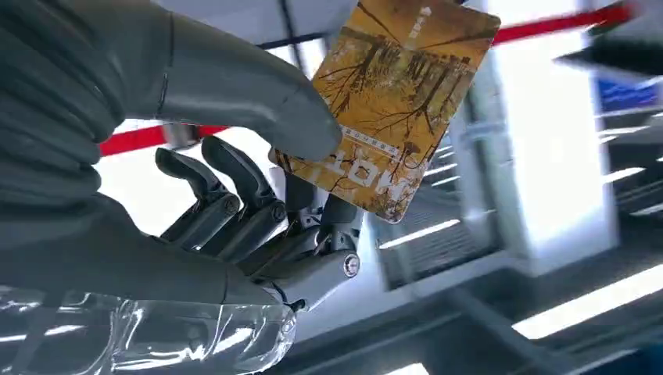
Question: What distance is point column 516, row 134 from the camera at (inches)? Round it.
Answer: 109 inches

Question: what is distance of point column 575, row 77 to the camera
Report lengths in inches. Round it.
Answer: 108 inches

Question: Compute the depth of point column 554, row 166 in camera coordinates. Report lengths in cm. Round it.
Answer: 283 centimetres

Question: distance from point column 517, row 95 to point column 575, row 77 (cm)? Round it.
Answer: 52 centimetres

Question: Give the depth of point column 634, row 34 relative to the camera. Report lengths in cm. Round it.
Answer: 95 centimetres

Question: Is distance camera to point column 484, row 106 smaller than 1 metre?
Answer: no

